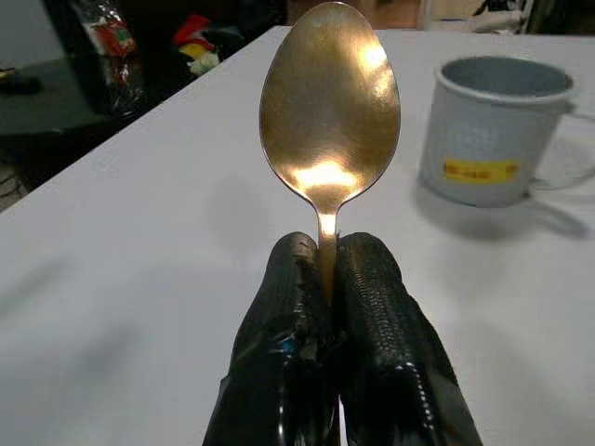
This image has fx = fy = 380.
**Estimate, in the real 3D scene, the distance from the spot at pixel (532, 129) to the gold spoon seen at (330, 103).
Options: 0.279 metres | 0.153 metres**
0.153 metres

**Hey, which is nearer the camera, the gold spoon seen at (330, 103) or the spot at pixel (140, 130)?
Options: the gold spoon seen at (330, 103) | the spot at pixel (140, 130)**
the gold spoon seen at (330, 103)

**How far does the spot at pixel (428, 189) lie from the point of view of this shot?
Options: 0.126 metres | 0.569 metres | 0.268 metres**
0.268 metres

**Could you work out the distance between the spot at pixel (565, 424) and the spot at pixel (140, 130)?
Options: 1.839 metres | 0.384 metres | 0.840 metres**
0.384 metres

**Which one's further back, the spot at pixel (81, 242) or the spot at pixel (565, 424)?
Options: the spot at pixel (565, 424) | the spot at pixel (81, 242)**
the spot at pixel (81, 242)

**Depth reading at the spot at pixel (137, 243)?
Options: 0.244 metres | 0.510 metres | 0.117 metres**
0.244 metres

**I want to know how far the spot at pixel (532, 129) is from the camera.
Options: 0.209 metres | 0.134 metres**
0.209 metres

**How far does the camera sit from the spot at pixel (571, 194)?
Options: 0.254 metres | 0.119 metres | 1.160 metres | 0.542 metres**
0.254 metres

